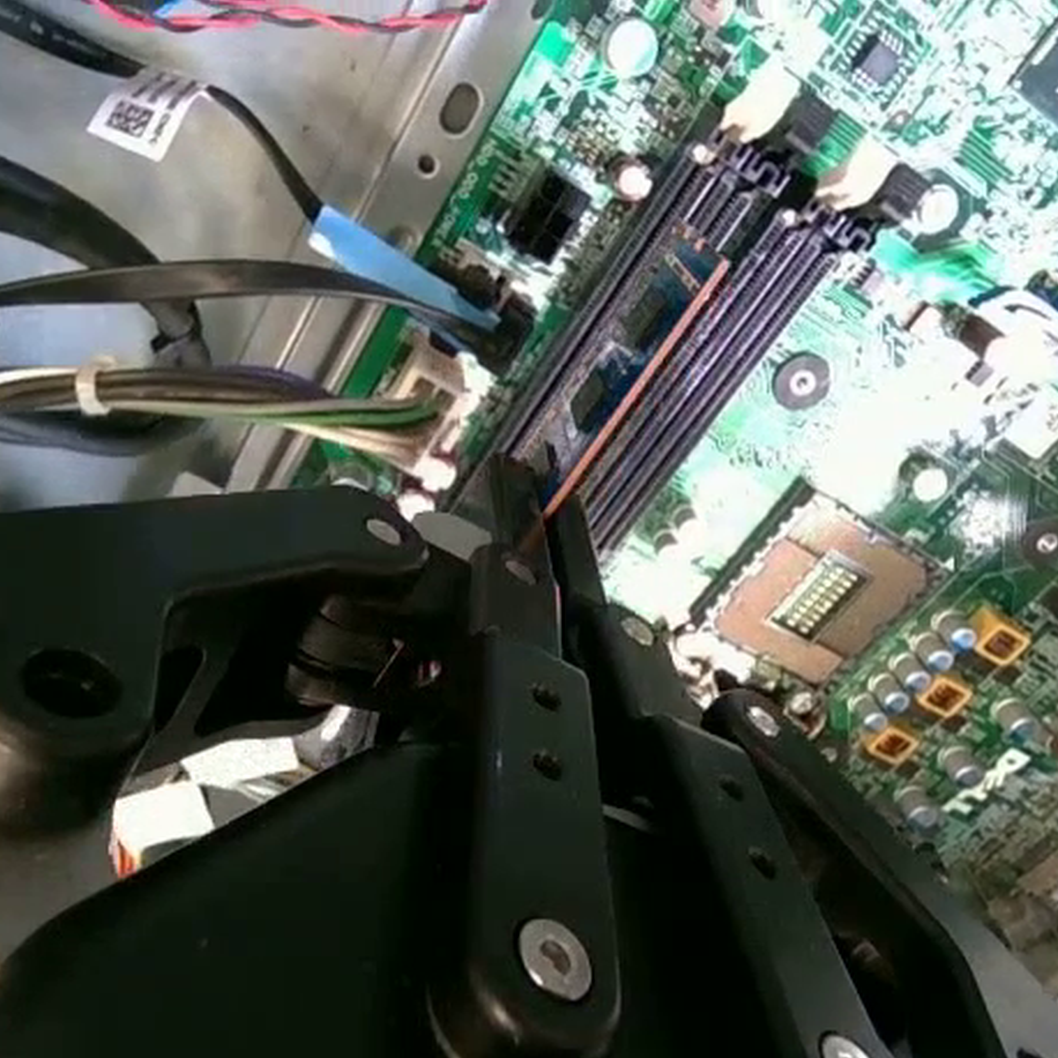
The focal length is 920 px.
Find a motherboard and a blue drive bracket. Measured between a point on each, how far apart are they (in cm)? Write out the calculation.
Motherboard: pixel (848, 278), depth ~ 17.7 cm
Blue drive bracket: pixel (336, 239), depth ~ 15.5 cm
Offset in the image plane ~ 9.6 cm
Depth offset = 17.7 - 15.5 = 2.2 cm
Straight-line distance = sqrt(offset in the image plane**2 + depth offset**2) = sqrt(9.6**2 + 2.2**2) = 9.8 cm
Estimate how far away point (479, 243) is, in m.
0.17
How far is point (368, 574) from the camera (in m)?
0.11
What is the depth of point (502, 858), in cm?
6.8
